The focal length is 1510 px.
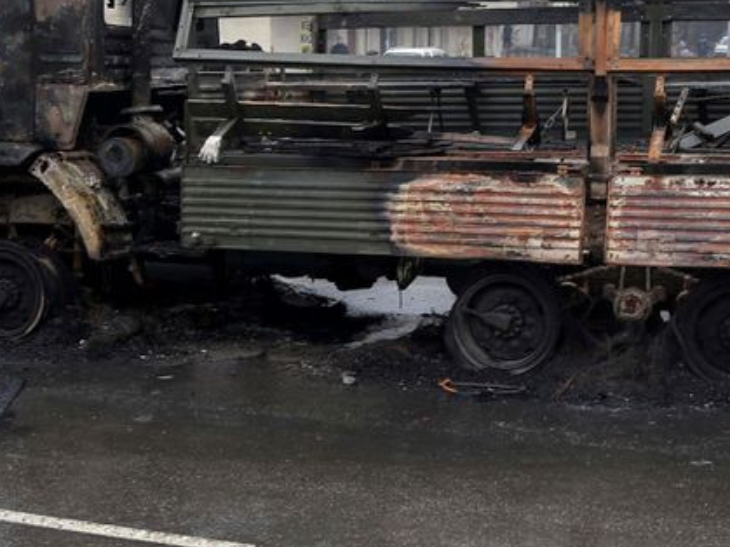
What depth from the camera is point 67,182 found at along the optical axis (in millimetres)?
9274

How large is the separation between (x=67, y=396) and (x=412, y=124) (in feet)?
9.99

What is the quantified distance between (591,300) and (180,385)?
2439 mm

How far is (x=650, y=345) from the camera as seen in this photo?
8.68 meters

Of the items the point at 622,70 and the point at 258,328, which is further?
the point at 258,328

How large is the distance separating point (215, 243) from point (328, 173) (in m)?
0.84

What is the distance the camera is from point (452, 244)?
856 cm

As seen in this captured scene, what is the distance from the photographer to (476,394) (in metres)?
8.45

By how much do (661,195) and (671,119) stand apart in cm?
92

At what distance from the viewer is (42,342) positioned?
9.57 metres

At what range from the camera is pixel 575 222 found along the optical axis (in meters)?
8.31

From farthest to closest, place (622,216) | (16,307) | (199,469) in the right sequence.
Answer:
(16,307) > (622,216) > (199,469)

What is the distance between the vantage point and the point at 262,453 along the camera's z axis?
726cm

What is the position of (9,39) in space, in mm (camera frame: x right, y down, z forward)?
(-2255, -1488, 9494)

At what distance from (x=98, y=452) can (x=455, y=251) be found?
2.45 metres

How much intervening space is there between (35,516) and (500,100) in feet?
17.2

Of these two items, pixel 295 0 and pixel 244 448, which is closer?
pixel 244 448

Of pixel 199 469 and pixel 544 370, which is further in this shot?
pixel 544 370

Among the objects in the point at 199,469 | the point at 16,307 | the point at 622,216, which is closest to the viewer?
the point at 199,469

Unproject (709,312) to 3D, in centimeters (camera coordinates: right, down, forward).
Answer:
(190, 22, 847)

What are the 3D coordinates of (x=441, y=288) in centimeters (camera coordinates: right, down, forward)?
(59, 12, 1170)

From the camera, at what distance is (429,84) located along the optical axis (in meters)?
9.46

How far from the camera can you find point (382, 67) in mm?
8739
